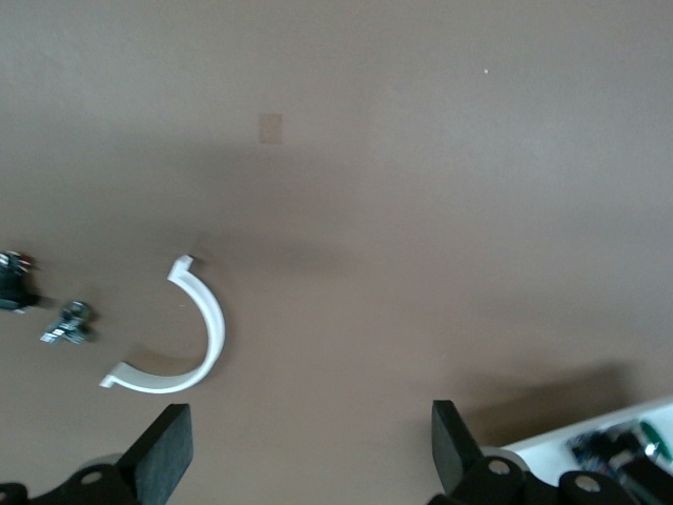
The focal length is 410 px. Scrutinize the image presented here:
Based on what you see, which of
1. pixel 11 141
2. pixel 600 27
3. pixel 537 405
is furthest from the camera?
pixel 537 405

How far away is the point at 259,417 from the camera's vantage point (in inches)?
19.97

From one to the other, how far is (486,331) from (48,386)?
21.30 inches

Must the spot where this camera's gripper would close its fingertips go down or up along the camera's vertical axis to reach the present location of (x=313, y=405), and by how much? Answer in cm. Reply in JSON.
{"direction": "down", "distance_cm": 12.0}

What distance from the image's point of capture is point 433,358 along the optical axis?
47.1 cm

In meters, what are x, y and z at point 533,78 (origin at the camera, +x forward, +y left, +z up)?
(0.382, -0.183, 0.169)

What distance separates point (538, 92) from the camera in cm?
38.5

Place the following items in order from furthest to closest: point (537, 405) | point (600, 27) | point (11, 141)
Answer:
point (537, 405), point (11, 141), point (600, 27)

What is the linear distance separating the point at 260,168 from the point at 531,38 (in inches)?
11.23

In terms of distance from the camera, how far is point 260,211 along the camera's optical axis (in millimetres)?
432

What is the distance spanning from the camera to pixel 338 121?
402 mm

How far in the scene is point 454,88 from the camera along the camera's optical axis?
1.273ft

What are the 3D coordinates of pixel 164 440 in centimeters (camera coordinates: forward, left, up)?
(12.7, 5.5, -5.7)

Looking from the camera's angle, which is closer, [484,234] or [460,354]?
[484,234]

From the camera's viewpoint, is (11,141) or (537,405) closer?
(11,141)

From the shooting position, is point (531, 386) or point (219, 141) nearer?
point (219, 141)

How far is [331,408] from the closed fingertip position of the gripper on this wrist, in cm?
35.6

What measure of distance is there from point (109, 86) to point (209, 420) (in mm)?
397

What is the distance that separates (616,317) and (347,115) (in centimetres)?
36.4

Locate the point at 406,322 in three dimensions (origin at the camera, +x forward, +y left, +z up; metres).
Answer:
(0.460, -0.075, -0.074)

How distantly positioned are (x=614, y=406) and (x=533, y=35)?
42.1 centimetres

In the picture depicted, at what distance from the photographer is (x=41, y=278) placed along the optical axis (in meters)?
0.467

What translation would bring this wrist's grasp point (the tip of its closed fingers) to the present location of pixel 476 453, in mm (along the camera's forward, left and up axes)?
(-49, -49, 6)

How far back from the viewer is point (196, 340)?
1.576ft

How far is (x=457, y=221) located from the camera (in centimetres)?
42.4

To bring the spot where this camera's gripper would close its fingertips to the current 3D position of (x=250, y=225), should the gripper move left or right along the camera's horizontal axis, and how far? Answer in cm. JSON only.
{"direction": "left", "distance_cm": 8.5}

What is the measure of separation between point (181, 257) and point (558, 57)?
1.405 ft
